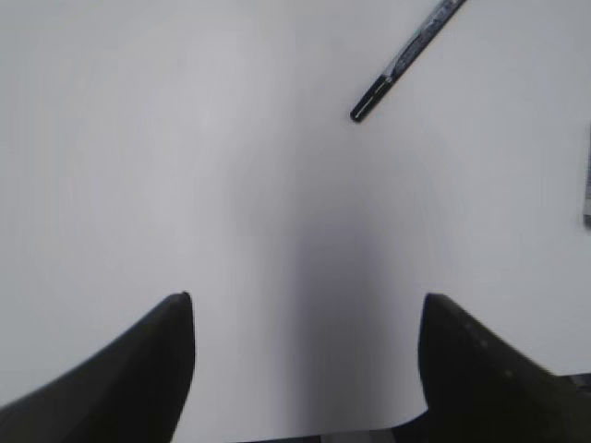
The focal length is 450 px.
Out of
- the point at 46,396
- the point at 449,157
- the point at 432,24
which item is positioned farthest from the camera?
the point at 449,157

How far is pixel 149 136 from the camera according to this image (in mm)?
272

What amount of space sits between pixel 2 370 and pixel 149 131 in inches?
6.90

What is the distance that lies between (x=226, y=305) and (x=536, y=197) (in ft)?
0.672

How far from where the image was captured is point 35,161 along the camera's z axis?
27.2 cm

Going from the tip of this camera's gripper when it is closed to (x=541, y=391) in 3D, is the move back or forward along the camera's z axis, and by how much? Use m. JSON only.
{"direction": "back", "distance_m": 0.045}

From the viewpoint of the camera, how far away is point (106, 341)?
0.285 m

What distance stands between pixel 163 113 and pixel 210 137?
3.0 cm

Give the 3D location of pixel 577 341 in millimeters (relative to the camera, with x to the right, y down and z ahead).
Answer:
(182, 88, 296)

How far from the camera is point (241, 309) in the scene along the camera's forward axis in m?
0.286

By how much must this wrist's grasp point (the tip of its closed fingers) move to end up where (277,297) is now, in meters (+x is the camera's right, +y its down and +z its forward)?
(-0.014, 0.023, 0.166)

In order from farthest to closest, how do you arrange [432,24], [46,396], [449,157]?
[449,157], [432,24], [46,396]

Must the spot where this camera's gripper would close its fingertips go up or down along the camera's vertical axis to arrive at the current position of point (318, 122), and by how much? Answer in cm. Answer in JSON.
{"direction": "up", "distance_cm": 8.5}

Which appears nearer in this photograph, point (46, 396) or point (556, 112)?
point (46, 396)

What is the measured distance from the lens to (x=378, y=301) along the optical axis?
0.947 feet

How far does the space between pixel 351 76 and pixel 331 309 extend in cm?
14.5

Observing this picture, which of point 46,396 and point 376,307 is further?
point 376,307

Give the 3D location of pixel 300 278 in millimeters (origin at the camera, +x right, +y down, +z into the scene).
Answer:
(3, 46, 285)

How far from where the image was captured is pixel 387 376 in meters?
0.294

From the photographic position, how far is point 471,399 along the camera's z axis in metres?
0.089

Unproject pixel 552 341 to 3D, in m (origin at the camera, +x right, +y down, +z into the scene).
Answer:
(0.166, 0.088, 0.296)

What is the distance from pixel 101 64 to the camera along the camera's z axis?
26.7 centimetres

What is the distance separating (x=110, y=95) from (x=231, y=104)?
0.232ft

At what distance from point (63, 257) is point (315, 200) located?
15.7 centimetres

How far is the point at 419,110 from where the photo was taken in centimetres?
27.6

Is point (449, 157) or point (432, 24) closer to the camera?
point (432, 24)

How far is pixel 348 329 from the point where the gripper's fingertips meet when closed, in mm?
178
